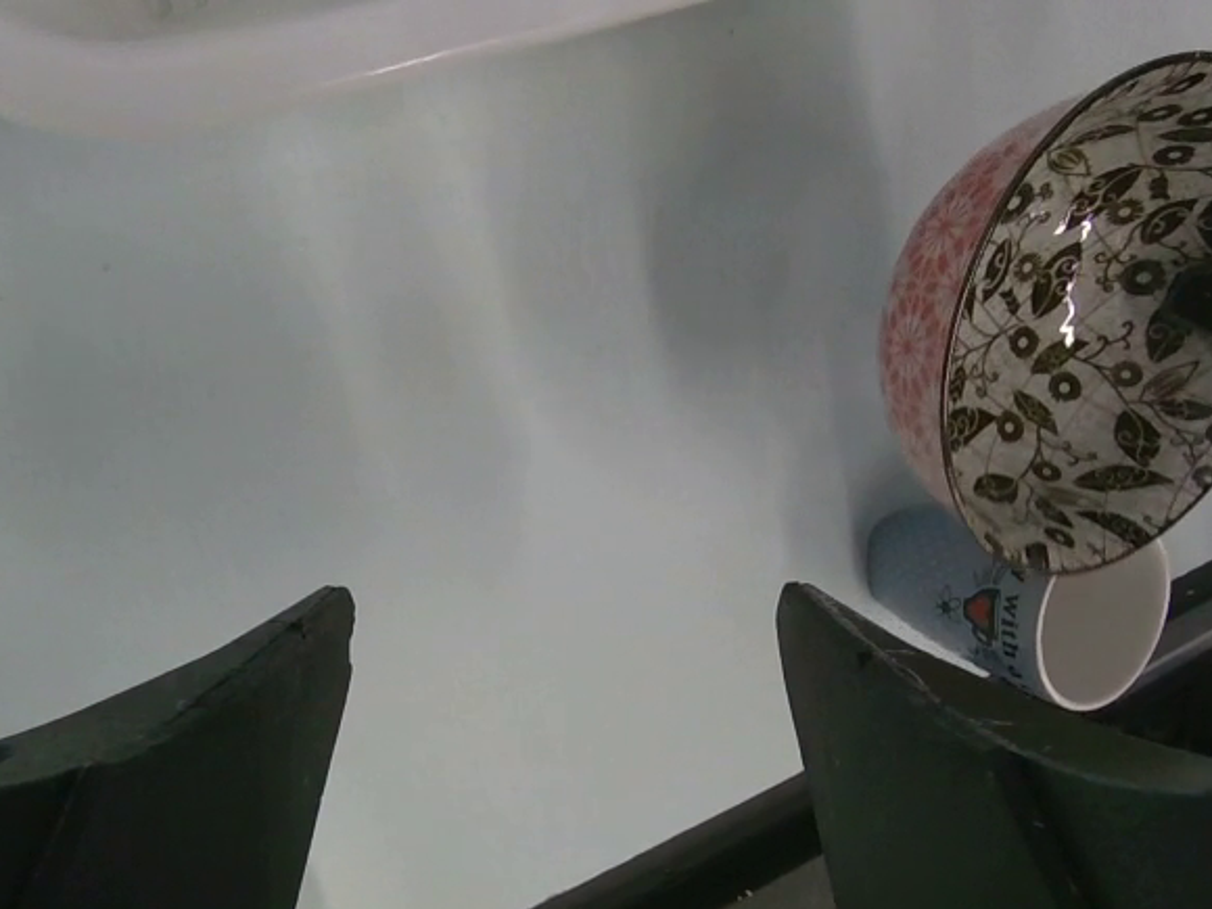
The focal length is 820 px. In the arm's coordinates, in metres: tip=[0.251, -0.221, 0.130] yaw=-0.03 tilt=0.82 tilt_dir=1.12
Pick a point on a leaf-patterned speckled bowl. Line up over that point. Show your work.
Leaf-patterned speckled bowl: pixel (1060, 408)
Spot straight below the gripper: (417, 514)
Offset right in the picture ≈ 0.165 m
Offset up in the picture ≈ 0.032 m
Picture right, in the arm's axes = (cos(yaw), sin(yaw)) = (cos(-0.03), sin(-0.03)) = (1.000, -0.030)
Picture up, in the arm's axes = (-sin(yaw), cos(yaw)) = (0.030, 1.000)
Move = offset right * picture right + offset up * picture up = 0.165 * (1.000, -0.030) + 0.032 * (0.030, 1.000) = (0.166, 0.027) m
New position = tip + move = (0.251, -0.221) + (0.166, 0.027) = (0.417, -0.194) m
Length of the move = sqrt(0.166^2 + 0.027^2) = 0.168 m
Lined up to begin with (within 0.02 m)? 0.168 >= 0.02, so no
